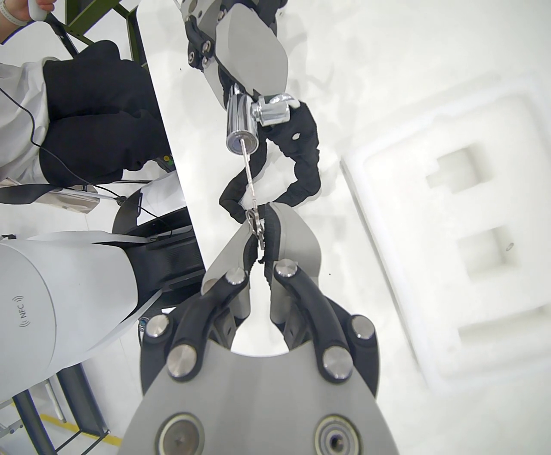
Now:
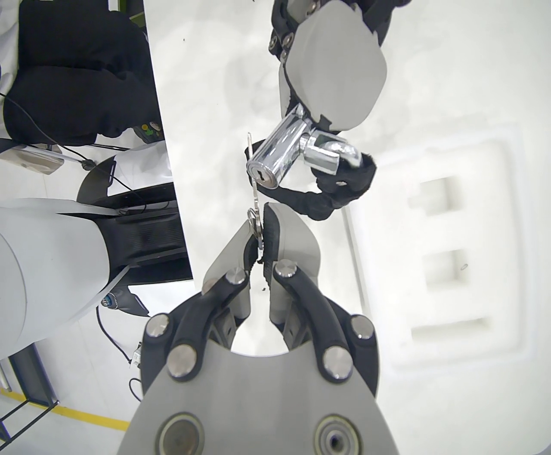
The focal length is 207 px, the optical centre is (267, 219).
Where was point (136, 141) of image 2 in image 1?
[161, 172]
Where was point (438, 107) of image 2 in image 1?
[442, 74]
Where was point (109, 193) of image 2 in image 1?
[138, 222]
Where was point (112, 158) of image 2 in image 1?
[139, 191]
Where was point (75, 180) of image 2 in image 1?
[110, 215]
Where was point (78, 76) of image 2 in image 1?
[99, 121]
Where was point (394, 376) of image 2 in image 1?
[445, 388]
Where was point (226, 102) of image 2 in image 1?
[225, 116]
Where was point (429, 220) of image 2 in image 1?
[456, 198]
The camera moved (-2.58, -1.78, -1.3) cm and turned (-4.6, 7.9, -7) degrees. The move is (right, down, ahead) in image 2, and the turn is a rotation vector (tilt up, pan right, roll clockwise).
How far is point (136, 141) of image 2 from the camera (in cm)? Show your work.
Match in image 1: (161, 172)
Lens distortion: small
Corrected for the turn = (161, 172) rotated by (4.6, -7.9, 7) degrees = (127, 133)
Parallax in x = 127 − 136 = -9 px, too small to triangulate
Depth by eye ≈ 101.6 cm
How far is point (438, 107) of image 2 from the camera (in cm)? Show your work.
Match in image 1: (442, 74)
Lens distortion: too large to triangulate
Depth by eye ≈ 24.7 cm
